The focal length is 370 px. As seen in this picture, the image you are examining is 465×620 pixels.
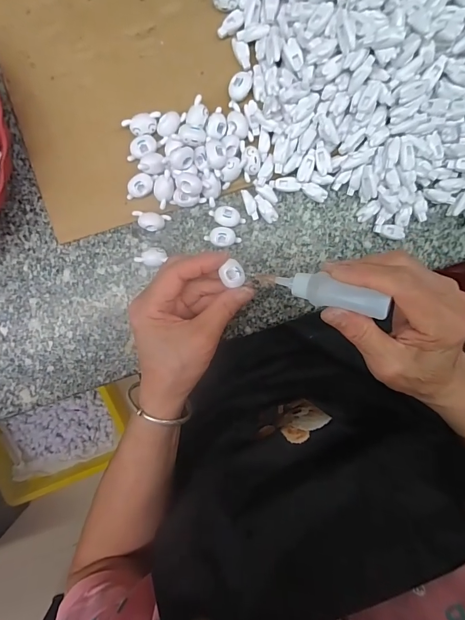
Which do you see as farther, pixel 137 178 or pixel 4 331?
pixel 4 331

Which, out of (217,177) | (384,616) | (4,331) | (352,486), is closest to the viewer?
(384,616)

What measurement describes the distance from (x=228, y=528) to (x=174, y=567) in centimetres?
4.2

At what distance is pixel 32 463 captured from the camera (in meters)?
1.124

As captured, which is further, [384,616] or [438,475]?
[438,475]

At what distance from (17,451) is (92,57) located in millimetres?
1142

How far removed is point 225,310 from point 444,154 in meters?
0.237

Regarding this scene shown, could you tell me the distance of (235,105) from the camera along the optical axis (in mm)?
330

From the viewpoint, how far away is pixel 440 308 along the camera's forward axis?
212mm

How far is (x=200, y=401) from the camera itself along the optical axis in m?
0.433

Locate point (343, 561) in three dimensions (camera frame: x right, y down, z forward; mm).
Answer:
(68, 154, 227)

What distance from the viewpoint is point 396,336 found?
0.787ft

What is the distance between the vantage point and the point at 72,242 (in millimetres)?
361

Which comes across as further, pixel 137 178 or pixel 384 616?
pixel 137 178

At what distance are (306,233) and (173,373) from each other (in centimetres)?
18.4

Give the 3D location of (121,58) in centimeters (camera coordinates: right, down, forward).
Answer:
(-10.1, -22.9, 33.9)

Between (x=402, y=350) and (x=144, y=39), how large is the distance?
346mm

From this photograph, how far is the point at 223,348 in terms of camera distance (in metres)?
0.488

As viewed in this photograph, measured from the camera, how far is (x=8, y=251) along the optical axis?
364 millimetres

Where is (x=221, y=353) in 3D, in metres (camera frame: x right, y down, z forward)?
(-0.015, 0.057, 0.486)

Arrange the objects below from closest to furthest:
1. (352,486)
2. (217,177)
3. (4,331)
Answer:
(352,486), (217,177), (4,331)

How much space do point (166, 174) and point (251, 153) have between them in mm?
77

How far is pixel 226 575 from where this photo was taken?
22.7cm
